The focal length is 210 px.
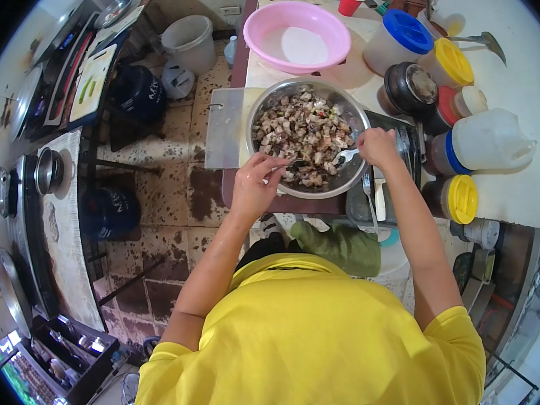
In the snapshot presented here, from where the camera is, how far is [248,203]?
321 mm

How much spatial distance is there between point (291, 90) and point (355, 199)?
0.352m

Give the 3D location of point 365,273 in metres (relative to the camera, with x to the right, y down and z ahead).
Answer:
(0.230, 0.170, 0.443)

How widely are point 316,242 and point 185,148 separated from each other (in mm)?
1086

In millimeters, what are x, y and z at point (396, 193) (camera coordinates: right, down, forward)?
(221, -18, 318)

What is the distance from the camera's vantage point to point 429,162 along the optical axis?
50.7cm

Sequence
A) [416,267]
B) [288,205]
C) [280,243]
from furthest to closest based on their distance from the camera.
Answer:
[280,243] > [288,205] > [416,267]

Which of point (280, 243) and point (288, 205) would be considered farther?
point (280, 243)

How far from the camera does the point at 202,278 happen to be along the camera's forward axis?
1.019 ft

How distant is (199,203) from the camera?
1275 millimetres

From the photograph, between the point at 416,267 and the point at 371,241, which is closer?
the point at 416,267

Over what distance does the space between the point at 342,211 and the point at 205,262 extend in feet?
1.289

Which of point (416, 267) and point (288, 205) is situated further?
point (288, 205)

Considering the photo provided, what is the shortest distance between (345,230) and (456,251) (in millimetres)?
1675

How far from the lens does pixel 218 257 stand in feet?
1.056

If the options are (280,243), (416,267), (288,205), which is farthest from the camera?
(280,243)

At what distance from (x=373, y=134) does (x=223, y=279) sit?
0.378m

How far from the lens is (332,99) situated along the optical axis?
502 mm

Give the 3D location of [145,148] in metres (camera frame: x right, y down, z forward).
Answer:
(-0.877, -0.390, 1.244)

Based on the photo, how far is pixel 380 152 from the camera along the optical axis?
0.335 meters

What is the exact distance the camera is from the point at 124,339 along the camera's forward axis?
1308 millimetres

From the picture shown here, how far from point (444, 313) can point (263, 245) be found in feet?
3.424

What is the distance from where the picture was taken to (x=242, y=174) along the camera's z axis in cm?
32.2
